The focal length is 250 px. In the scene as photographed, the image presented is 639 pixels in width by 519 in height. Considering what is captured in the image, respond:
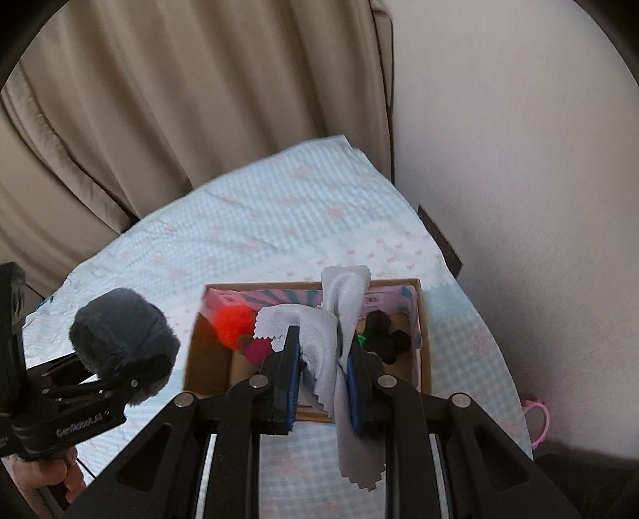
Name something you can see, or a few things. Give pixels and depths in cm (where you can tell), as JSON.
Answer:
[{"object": "crumpled grey cloth", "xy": [340, 319]}, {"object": "pale wall", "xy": [519, 180], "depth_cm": 28.0}, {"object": "open box", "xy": [200, 351], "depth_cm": 31.6}, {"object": "pink hoop", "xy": [539, 419]}, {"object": "bed", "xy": [260, 224], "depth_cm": 53.4}]

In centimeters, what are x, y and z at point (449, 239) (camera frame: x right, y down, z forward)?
(35.0, -9.0, 59.3)

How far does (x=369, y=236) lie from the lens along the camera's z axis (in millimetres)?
451

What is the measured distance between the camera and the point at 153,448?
0.044 m

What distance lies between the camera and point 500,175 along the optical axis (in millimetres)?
323

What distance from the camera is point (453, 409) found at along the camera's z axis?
0.190 feet

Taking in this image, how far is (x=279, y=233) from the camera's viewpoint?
508 mm

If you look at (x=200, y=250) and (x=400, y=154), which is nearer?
(x=200, y=250)

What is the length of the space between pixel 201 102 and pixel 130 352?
71.6cm

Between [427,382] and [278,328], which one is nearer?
[278,328]

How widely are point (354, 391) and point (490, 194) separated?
472mm

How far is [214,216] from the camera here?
0.570 m

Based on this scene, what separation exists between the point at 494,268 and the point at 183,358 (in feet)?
2.159

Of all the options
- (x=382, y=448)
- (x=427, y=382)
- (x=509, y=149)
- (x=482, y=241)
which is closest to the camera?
(x=382, y=448)

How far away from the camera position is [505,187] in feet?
1.053

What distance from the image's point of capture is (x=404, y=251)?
0.417 meters

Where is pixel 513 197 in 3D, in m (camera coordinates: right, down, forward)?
(0.334, -0.129, 0.310)

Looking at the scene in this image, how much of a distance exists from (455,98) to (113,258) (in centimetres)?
106.3
